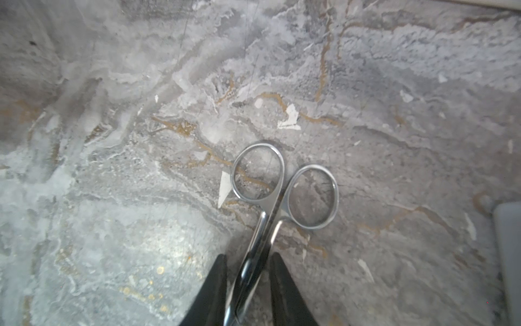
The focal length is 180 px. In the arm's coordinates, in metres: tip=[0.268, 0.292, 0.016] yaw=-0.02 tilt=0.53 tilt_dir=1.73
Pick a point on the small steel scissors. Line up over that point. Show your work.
Small steel scissors: at (259, 234)
Going straight down, the gripper lands at: (246, 259)
Gap right in the picture ≈ 0.007 m
Gap up in the picture ≈ 0.013 m
Picture right, in the arm's axes = (cos(yaw), sin(yaw)) = (cos(-0.02), sin(-0.02)) = (1.000, -0.020)
Picture up, in the arm's axes = (-sin(yaw), cos(yaw)) = (0.020, 1.000)
Move = gap right × picture right + gap up × picture up = 0.007 × (1.000, -0.020) + 0.013 × (0.020, 1.000) = (0.007, 0.013) m
Target = tip + move = (0.268, 0.292) + (0.007, 0.013) = (0.275, 0.305) m
Length of the move = √(0.007² + 0.013²) = 0.015 m
Lined up to begin with (within 0.02 m)? 0.015 < 0.02, so yes
